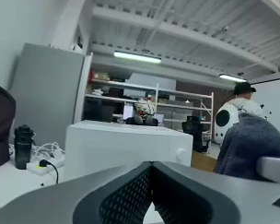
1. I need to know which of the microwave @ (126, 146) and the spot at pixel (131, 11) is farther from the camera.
The spot at pixel (131, 11).
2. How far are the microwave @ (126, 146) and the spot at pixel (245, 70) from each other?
17.8 feet.
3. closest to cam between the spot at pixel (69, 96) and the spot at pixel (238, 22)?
The spot at pixel (69, 96).
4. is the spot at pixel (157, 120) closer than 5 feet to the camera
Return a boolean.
False
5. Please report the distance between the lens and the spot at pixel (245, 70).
13.2 feet.
